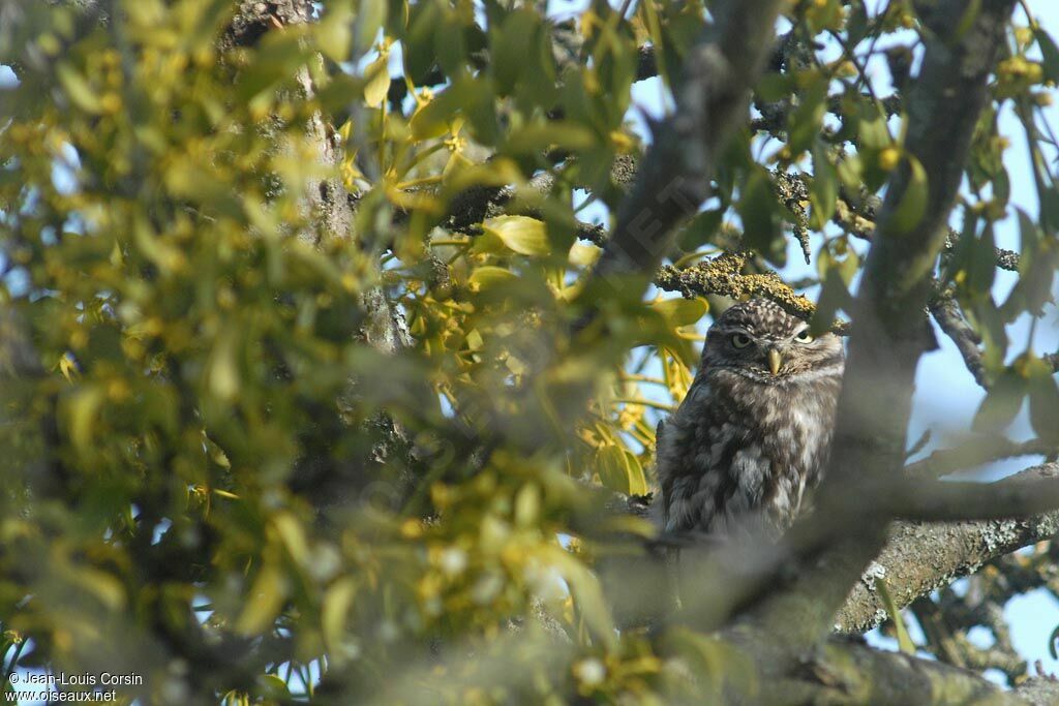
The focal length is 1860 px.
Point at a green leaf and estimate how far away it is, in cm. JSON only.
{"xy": [583, 592], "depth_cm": 78.4}
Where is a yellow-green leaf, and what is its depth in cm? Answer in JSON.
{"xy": [911, 200], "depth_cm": 85.3}
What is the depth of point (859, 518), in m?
0.892
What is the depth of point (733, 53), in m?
0.842
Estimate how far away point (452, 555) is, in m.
0.783
